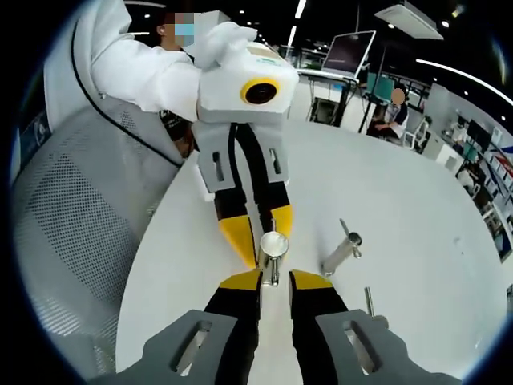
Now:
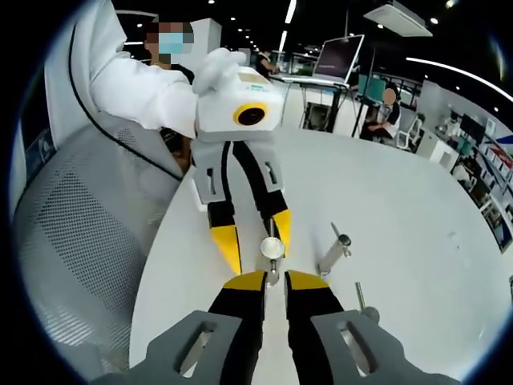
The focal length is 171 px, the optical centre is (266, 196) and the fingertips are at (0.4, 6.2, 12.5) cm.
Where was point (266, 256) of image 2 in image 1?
[266, 253]
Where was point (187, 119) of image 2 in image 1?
[188, 99]
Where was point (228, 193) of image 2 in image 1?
[238, 180]
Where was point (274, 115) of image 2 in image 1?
[286, 94]
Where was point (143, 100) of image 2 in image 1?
[142, 81]
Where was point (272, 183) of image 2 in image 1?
[275, 173]
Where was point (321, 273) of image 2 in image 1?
[325, 273]
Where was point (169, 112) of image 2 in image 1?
[169, 93]
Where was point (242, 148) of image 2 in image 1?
[246, 132]
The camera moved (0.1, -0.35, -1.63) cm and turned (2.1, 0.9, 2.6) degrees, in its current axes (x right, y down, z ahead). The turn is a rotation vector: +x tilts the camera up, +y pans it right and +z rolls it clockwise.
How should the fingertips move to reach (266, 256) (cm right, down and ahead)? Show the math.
In image 1: (266, 253)
Lens distortion: small
Without the rotation = (266, 253) rotated by (-2.1, -0.9, -2.6) degrees = (266, 260)
Parallax in y = 260 - 256 = 4 px, too small to triangulate
Depth ≈ 11.9 cm
Right of the camera ≈ 0.0 cm
Down from the camera ≈ 4.4 cm
From the fingertips = (right, down, depth) - fingertips = (0.0, 4.4, 11.9) - (0.4, 6.2, 12.5) = (-0.4, -1.8, -0.6) cm
Is that point where the fingertips would close? no
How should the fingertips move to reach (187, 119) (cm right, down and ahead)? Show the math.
In image 1: (188, 99)
Lens distortion: too large to triangulate
Depth ≈ 17.1 cm
Right of the camera ≈ -9.2 cm
Down from the camera ≈ -9.1 cm
From the fingertips = (right, down, depth) - fingertips = (-9.2, -9.1, 17.1) - (0.4, 6.2, 12.5) = (-9.6, -15.3, 4.6) cm
Is that point where the fingertips would close? no
